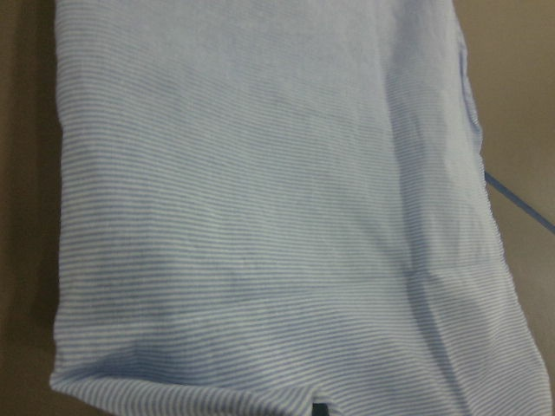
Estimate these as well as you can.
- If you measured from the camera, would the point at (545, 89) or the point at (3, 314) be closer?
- The point at (3, 314)
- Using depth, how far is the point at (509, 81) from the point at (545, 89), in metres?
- 0.092m
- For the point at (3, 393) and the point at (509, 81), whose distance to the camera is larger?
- The point at (509, 81)
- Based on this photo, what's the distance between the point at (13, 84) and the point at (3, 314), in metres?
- 0.101m
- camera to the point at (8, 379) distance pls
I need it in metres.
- 0.167m
